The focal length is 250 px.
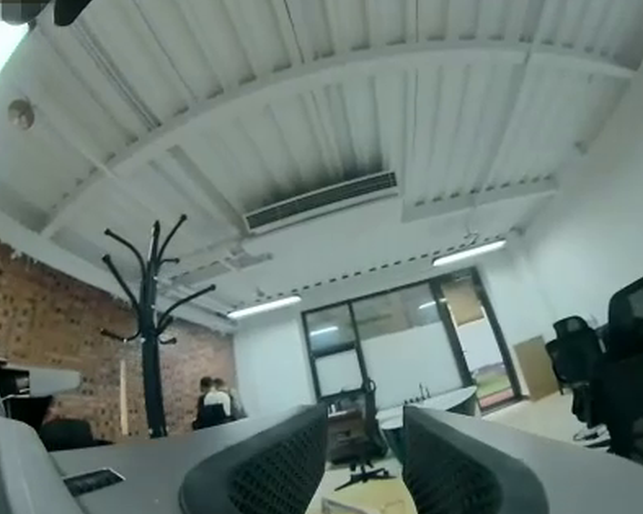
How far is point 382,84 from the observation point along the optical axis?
1.93 meters

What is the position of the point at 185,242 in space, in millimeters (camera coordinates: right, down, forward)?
(-1944, -232, 3422)

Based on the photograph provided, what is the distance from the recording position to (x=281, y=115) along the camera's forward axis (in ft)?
6.90

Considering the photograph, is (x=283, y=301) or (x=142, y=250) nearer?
(x=142, y=250)

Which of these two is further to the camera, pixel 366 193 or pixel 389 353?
pixel 389 353

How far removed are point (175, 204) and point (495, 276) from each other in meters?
6.28

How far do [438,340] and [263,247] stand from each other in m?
4.38

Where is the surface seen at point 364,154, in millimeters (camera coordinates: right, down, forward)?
(448, -1131, 2616)

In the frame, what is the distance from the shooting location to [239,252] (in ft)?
11.09

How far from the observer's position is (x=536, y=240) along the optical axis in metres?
4.24

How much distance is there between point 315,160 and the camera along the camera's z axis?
262.8cm

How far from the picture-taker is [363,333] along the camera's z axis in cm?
571.3

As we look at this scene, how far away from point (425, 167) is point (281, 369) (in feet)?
17.40

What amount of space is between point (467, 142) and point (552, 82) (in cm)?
123.3

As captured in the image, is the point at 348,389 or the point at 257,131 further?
the point at 348,389

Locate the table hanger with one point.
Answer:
(351, 513)

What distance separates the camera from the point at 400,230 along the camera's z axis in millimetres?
4177

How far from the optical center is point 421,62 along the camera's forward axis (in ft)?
5.20
